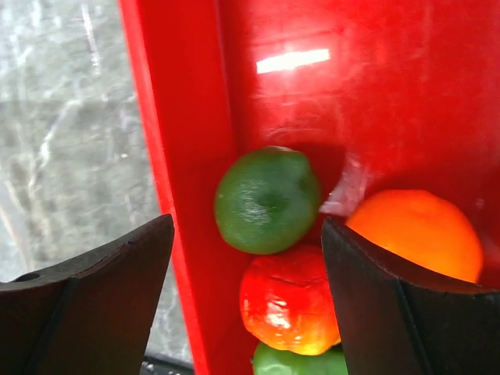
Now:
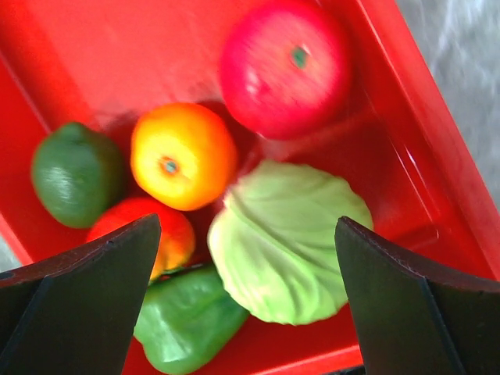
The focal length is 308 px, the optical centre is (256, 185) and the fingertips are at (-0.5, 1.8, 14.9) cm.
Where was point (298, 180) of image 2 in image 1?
out of view
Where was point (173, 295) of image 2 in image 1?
[320, 371]
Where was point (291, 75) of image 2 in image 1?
out of view
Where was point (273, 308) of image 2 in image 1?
out of view
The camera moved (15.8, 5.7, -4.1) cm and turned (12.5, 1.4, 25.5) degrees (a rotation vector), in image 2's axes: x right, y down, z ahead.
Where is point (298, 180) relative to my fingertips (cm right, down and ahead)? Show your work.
Same point in image 1: out of view, so can't triangulate
Estimated depth ≈ 18.3 cm
Right of the camera = (x - centre x) * depth / focal length = (298 - 256) * 18.3 / 308 = 2.5 cm
Down from the camera = (y - centre y) * depth / focal length = (180 - 185) * 18.3 / 308 = -0.3 cm
From the fingertips = (right, down, depth) - fingertips = (2.5, -0.3, 18.3) - (-0.5, 1.8, 14.9) = (3.0, -2.1, 3.4) cm
Would the fingertips close on that exact spot? no
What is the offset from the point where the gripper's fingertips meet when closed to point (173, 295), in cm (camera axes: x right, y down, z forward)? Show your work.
Same point in image 1: (320, 371)
Lens distortion: small
Corrected for the turn = (320, 371) rotated by (-12.5, -1.4, -25.5) degrees = (423, 418)
Disparity in x = 423 - 173 = 250 px
Pixels from centre = 423 - 256 = 167 px
Depth = (focal length * move right - pixels from centre * move ahead) / disparity = (308 * 15.8 - 167 * (-4.1)) / 250 = (4866.4 - (-684.7)) / 250 = 5551.1 / 250 = 22.2 cm
Right of the camera = (x - centre x) * depth / focal length = (173 - 256) * 22.2 / 308 = -6.0 cm
Down from the camera = (y - centre y) * depth / focal length = (295 - 185) * 22.2 / 308 = 7.9 cm
From the fingertips = (right, down, depth) - fingertips = (-6.0, 7.9, 22.2) - (-0.5, 1.8, 14.9) = (-5.5, 6.1, 7.3) cm
Would the fingertips close on that exact spot? no
